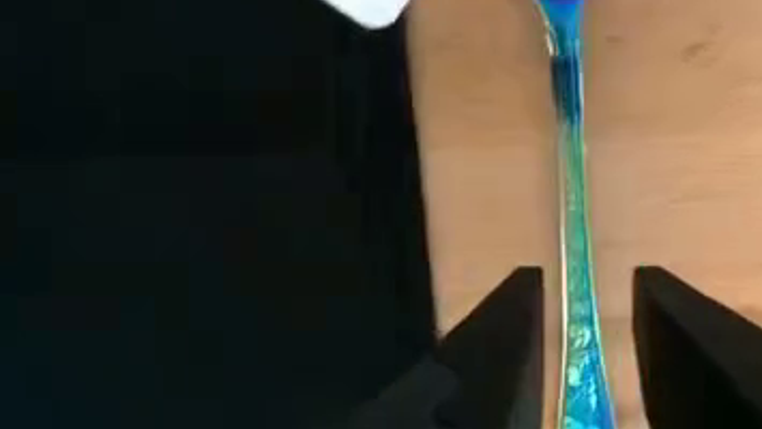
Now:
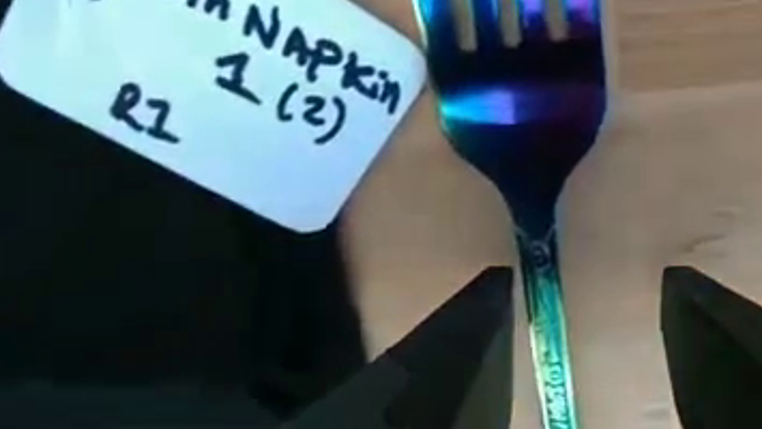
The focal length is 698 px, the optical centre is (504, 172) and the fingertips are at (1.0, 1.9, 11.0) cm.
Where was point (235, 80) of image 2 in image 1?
out of view
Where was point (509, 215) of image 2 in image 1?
[542, 21]
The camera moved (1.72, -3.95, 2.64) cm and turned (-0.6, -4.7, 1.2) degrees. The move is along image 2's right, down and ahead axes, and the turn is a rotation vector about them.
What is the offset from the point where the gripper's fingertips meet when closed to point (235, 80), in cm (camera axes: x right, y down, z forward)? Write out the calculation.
Same point in image 1: out of view, so can't triangulate
Depth: about 10.1 cm
Right of the camera = (x - centre x) * depth / focal length = (235 - 504) * 10.1 / 698 = -3.9 cm
Down from the camera = (y - centre y) * depth / focal length = (80 - 172) * 10.1 / 698 = -1.3 cm
From the fingertips = (right, down, depth) - fingertips = (-3.9, -1.3, 10.1) - (1.0, 1.9, 11.0) = (-4.9, -3.2, -0.9) cm
Is that point where the fingertips would close? no
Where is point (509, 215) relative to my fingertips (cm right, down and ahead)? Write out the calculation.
Same point in image 1: (542, 21)
Lens distortion: small
Corrected for the turn = (542, 21) rotated by (0.6, 4.7, -1.2) degrees = (597, 11)
Parallax in y = 11 - 215 = -204 px
Pixels from centre = 11 - 172 = -161 px
Depth = (focal length * move down - pixels from centre * move ahead) / parallax = (698 * (-3.95) - (-161) * 2.64) / (-204) = (-2757.1 - (-425.04)) / (-204) = -2332.06 / (-204) = 11.4 cm
Right of the camera = (x - centre x) * depth / focal length = (509 - 504) * 11.4 / 698 = 0.1 cm
Down from the camera = (y - centre y) * depth / focal length = (215 - 172) * 11.4 / 698 = 0.7 cm
From the fingertips = (right, down, depth) - fingertips = (0.1, 0.7, 11.4) - (1.0, 1.9, 11.0) = (-0.9, -1.2, 0.4) cm
Is that point where the fingertips would close? maybe
